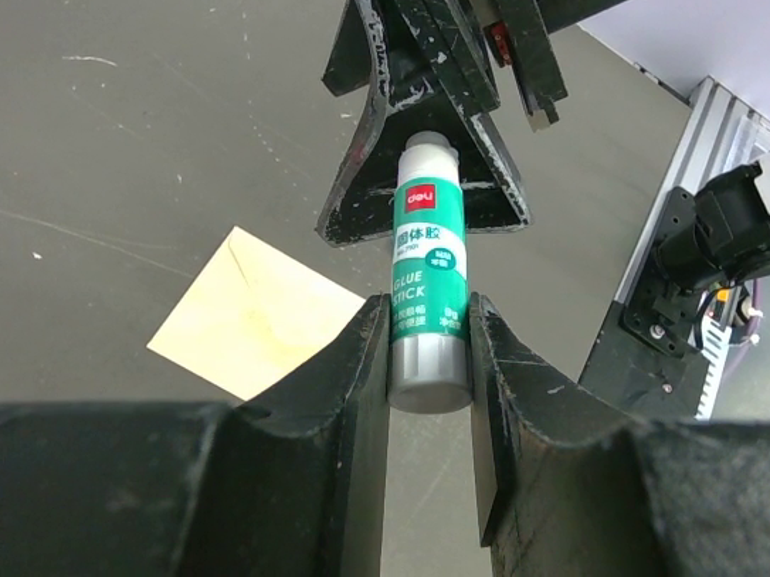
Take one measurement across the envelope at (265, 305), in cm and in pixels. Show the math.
Physical size: about 11.1 cm
Edges: (219, 386), (293, 258)
Size in pixels = sqrt((293 - 219)^2 + (386 - 258)^2) = 148 px
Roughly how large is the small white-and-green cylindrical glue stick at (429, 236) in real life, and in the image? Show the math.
Physical size: about 8.0 cm
Edges: (429, 132), (429, 413)
Size in pixels = 413 - 132 = 281 px
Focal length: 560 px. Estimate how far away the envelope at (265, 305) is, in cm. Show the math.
Distance from the camera = focal length * physical size / size in pixels = 560 * 11.1 / 148 = 42.0 cm
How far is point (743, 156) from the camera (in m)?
0.697
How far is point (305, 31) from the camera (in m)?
0.552
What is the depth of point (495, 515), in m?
0.089
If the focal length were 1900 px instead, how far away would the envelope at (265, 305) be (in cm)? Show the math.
Distance from the camera = focal length * physical size / size in pixels = 1900 * 11.1 / 148 = 142.5 cm
